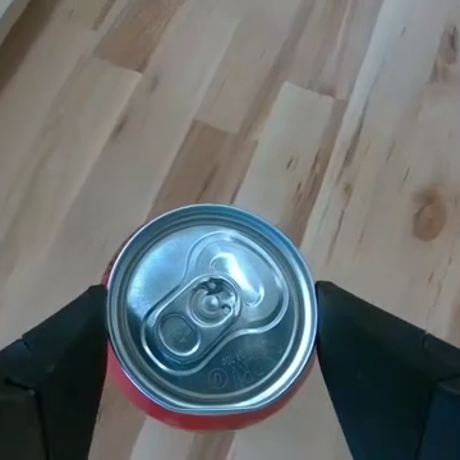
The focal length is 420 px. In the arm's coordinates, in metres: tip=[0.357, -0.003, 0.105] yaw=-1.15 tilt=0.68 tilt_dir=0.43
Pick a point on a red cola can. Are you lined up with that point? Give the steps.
Red cola can: at (214, 307)
Going straight down, the gripper lands at: (211, 306)
Offset right in the picture ≈ 0.001 m
Offset up in the picture ≈ -0.001 m
Picture right, in the arm's axes = (cos(yaw), sin(yaw)) = (cos(-1.15), sin(-1.15)) = (0.408, -0.913)
Picture up, in the arm's axes = (-sin(yaw), cos(yaw)) = (0.913, 0.408)
Move = offset right × picture right + offset up × picture up = 0.001 × (0.408, -0.913) + (-0.001) × (0.913, 0.408) = (-0.001, -0.001) m
Goal = tip + move = (0.357, -0.003) + (-0.001, -0.001) = (0.356, -0.004) m
Length of the move = √((-0.001)² + (-0.001)²) = 0.001 m
Lined up (within 0.02 m)? 0.001 < 0.02, so yes
